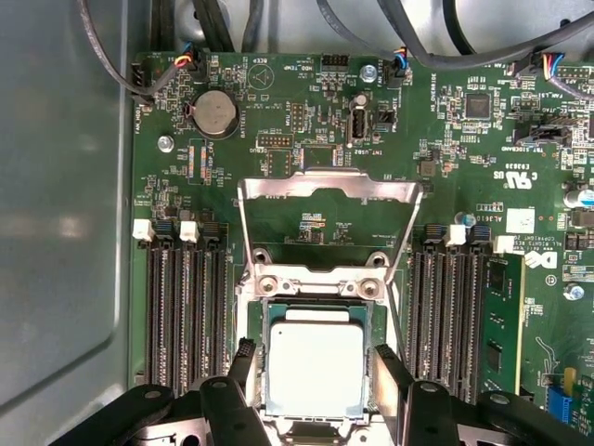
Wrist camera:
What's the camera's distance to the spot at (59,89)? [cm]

Looks like 12.8 cm.

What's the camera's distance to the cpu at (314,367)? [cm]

Looks like 16.9 cm.

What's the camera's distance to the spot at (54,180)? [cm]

Looks like 12.6 cm.

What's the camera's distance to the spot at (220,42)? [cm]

Looks like 18.6 cm.

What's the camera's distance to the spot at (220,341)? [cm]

Looks like 17.7 cm.

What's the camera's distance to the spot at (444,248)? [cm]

Looks like 17.0 cm.

